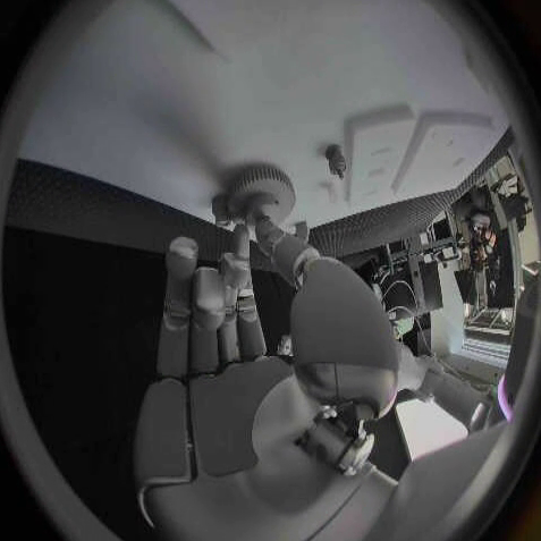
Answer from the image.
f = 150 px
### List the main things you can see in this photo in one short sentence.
A grey robot hand, a toothed gear, a small metal fitting, pale flat pieces on a light surface, and some equipment in the background.

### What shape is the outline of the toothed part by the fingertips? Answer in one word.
Round

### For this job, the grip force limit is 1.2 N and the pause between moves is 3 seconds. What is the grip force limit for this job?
1.2 N

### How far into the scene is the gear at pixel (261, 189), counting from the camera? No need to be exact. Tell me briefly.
Its depth is about 12 centimetres.

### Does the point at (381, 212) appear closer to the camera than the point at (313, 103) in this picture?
no

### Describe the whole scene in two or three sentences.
A grey robot hand reaches toward a pale surface, with its thumb and a finger at a round toothed part. A small metal fitting and some pale flat pieces are also on the surface. Cables and other equipment can be seen off to the right, and the view is curved by a wide-angle lens.

